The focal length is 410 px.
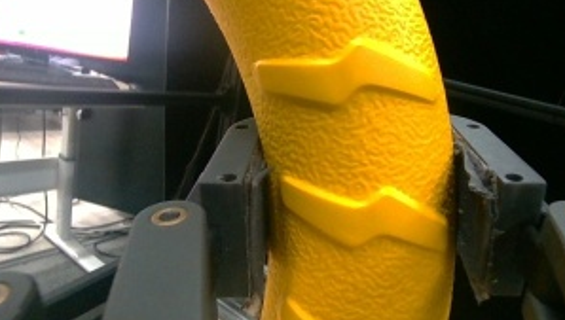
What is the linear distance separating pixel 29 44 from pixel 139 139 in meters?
0.555

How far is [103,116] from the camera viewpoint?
206.6 cm

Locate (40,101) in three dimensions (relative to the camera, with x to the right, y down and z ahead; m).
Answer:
(-0.579, -0.143, 1.058)

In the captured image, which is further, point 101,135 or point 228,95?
point 101,135

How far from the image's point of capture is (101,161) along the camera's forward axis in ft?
6.956

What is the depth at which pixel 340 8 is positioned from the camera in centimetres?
7.7

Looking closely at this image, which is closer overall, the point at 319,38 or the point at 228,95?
the point at 319,38

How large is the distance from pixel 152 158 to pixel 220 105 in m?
0.540

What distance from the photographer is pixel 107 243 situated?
1902 mm

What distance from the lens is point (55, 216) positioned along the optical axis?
6.619 feet

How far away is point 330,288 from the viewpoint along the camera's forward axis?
3.39 inches

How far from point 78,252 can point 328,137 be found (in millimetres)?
1955

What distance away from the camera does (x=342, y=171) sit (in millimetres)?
83

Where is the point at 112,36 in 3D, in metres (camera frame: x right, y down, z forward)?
(-0.663, -0.488, 1.699)

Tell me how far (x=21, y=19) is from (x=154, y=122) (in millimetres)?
581

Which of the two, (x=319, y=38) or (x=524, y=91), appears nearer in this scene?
(x=319, y=38)

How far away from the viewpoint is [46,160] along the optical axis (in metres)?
1.783

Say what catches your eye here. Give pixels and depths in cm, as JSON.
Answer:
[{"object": "monitor", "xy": [25, 0], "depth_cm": 152.5}]
